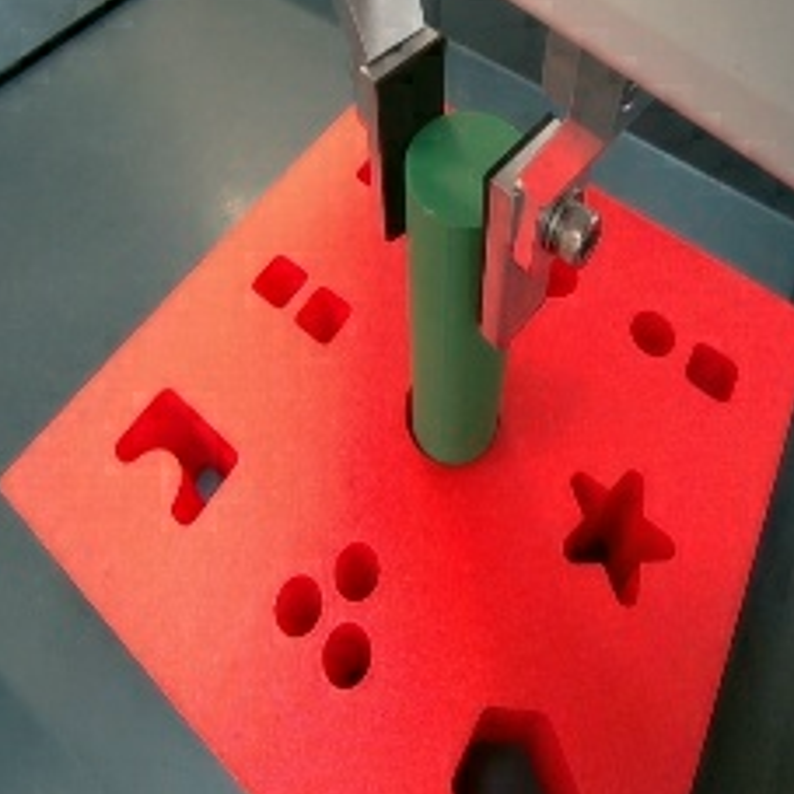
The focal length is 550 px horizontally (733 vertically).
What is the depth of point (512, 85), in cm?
38.0
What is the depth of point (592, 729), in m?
0.161
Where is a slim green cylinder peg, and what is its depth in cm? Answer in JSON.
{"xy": [456, 376], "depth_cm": 16.4}
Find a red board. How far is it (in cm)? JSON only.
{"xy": [348, 610], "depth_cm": 17.5}
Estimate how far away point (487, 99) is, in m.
0.373
